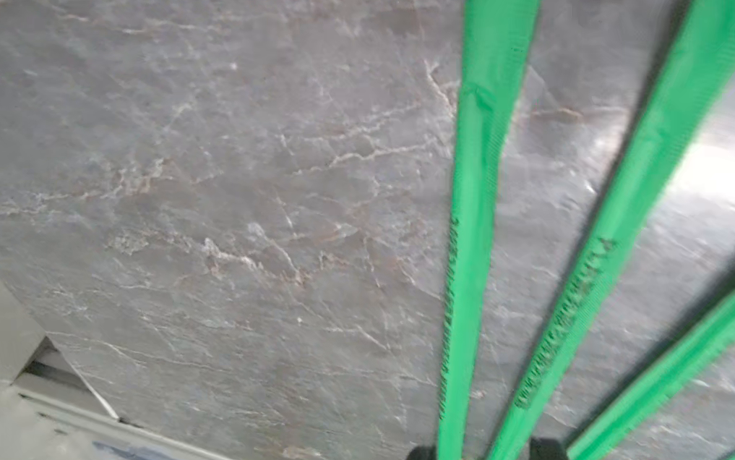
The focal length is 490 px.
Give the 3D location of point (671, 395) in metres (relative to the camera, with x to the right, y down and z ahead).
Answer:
(0.099, 0.051, 0.143)

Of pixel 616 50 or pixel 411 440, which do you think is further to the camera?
pixel 411 440

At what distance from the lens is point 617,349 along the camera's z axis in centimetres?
13.8

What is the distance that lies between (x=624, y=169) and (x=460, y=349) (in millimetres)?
90

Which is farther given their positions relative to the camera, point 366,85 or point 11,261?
point 11,261

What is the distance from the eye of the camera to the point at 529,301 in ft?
0.456

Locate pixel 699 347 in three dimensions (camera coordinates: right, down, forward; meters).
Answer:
(0.090, 0.030, 0.117)

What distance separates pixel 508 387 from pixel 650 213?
9.5cm

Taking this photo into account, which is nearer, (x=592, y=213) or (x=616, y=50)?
(x=616, y=50)

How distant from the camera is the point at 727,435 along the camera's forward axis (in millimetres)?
146

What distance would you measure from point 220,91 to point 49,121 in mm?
67

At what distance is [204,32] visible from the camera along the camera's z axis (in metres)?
0.121

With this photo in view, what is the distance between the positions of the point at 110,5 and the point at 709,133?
0.445 feet

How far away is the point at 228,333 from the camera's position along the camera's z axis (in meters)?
0.228

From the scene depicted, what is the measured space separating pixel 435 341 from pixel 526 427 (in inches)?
2.13

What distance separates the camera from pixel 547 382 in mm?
160

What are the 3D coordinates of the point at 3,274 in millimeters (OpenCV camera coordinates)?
(-159, 18, 270)

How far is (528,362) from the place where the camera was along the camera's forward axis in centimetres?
16.1

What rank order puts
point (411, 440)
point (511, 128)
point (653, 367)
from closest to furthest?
point (511, 128), point (653, 367), point (411, 440)

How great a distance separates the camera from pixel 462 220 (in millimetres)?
123

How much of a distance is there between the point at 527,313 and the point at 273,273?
89mm

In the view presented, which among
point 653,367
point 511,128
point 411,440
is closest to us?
point 511,128

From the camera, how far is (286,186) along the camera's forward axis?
147 mm
